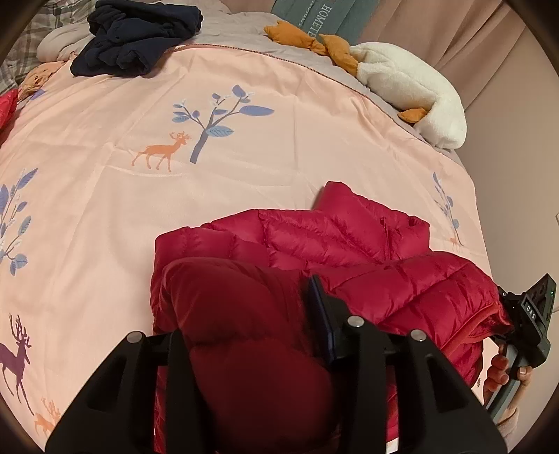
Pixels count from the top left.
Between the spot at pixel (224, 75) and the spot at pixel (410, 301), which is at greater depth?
the spot at pixel (224, 75)
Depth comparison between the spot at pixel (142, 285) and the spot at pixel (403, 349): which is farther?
the spot at pixel (142, 285)
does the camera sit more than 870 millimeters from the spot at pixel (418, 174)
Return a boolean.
false
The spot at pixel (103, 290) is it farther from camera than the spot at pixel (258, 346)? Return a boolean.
true
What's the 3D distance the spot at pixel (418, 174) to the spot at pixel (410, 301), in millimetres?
about 457 millimeters
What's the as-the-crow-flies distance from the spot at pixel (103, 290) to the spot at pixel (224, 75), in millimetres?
about 426 millimeters
